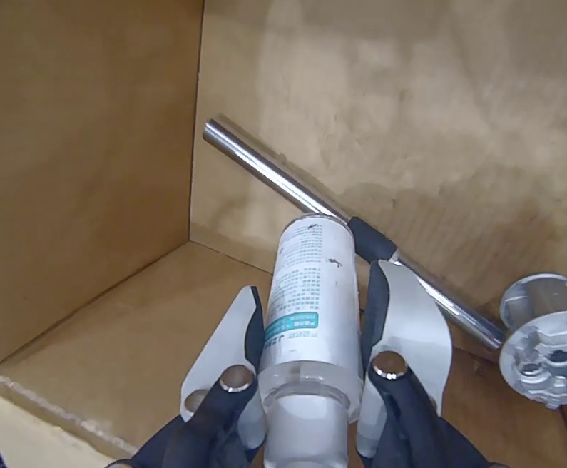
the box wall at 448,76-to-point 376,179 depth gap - 0.033 m
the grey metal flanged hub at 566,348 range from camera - 0.140 m
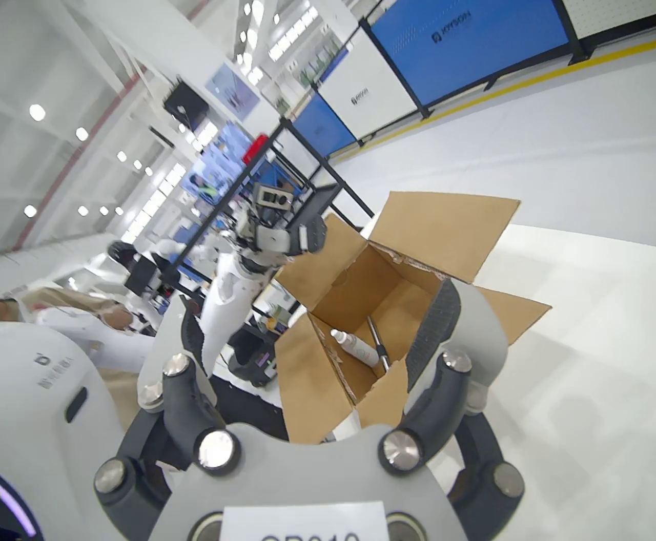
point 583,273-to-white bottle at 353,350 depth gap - 0.151 m
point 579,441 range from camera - 0.270 m
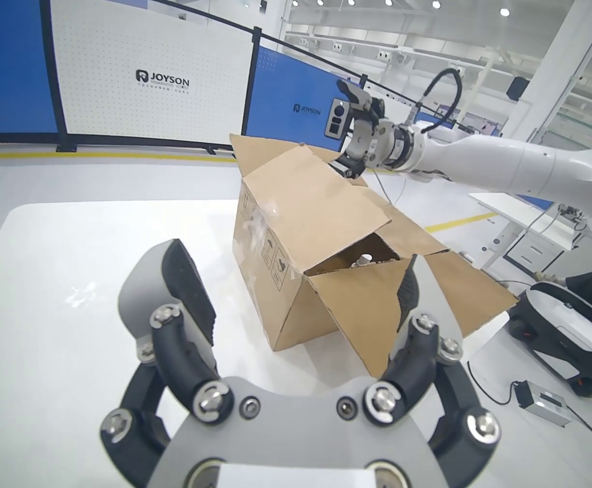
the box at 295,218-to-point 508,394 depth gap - 0.748 m
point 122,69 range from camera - 1.667 m
